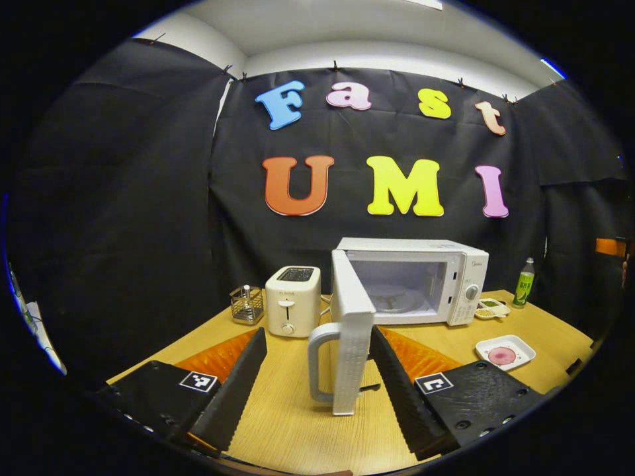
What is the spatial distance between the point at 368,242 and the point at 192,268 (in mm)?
699

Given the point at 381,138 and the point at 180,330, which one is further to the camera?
the point at 381,138

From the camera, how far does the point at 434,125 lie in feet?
2.54

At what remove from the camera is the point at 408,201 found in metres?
0.81

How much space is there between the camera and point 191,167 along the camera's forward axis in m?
0.73

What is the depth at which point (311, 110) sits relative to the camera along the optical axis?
2.760 ft

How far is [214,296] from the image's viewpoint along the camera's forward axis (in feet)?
2.80

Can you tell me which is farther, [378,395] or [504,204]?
[504,204]

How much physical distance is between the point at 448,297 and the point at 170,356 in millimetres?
669

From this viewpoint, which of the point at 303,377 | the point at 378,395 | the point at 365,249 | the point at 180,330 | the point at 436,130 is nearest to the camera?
the point at 378,395

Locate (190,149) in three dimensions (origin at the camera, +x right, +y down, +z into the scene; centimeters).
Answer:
(-53.8, -42.3, 70.5)

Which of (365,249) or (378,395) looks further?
(365,249)

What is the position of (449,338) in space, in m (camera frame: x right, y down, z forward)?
(0.326, 0.286, 0.396)

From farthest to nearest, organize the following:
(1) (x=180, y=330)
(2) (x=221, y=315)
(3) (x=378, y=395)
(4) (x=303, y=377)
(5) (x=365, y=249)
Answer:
(1) (x=180, y=330)
(2) (x=221, y=315)
(5) (x=365, y=249)
(4) (x=303, y=377)
(3) (x=378, y=395)

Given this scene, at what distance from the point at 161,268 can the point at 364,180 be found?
0.91 metres

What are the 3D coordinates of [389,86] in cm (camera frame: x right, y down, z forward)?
(36.6, -91.0, 78.9)

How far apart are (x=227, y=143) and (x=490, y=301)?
132.0 cm

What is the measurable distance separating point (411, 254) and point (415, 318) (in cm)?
19.8

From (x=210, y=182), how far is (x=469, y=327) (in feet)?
3.71

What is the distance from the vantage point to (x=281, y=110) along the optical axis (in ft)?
2.78

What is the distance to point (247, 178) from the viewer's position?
2.813 ft

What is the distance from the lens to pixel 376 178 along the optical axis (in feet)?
2.72

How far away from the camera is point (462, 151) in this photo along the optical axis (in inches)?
29.41
